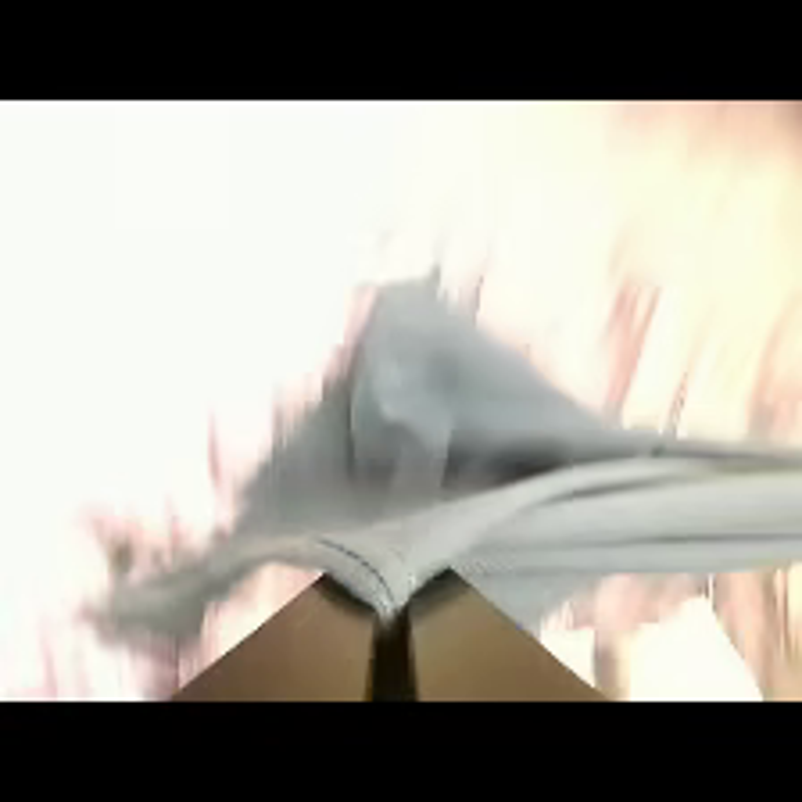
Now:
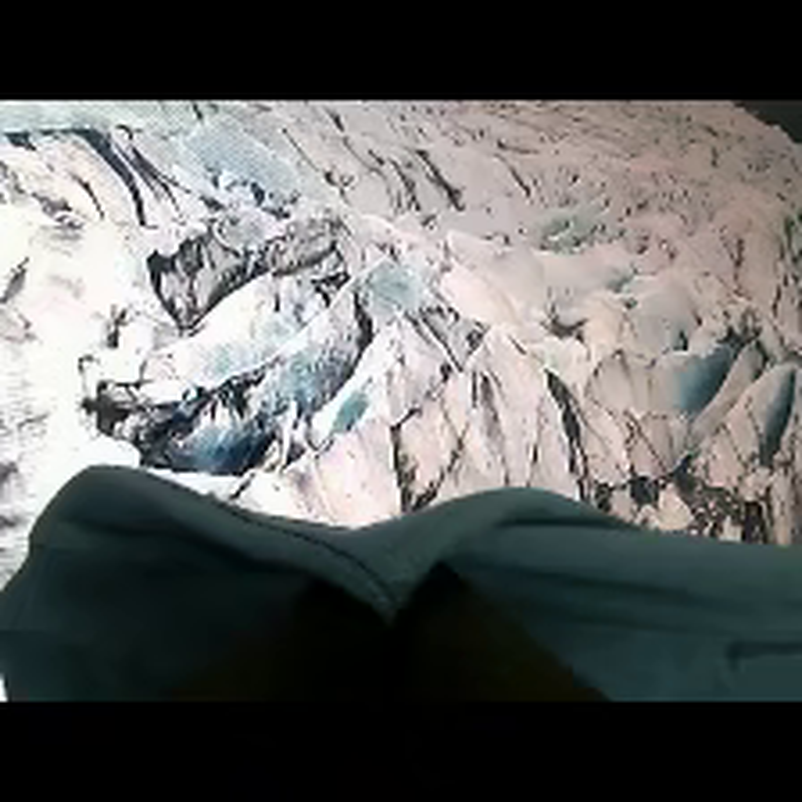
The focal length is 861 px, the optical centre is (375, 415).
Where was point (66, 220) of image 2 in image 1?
out of view
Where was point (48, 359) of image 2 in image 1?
out of view
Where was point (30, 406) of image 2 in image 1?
out of view
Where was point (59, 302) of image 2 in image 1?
out of view
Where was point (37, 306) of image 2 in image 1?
out of view
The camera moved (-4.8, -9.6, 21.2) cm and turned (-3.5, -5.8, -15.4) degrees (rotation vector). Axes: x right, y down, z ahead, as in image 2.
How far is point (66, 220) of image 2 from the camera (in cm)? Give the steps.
Same point in image 1: out of view, so can't triangulate
Estimated depth ≈ 27.7 cm
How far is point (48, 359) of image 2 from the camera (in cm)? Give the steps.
Same point in image 1: out of view, so can't triangulate
Estimated depth ≈ 26.8 cm
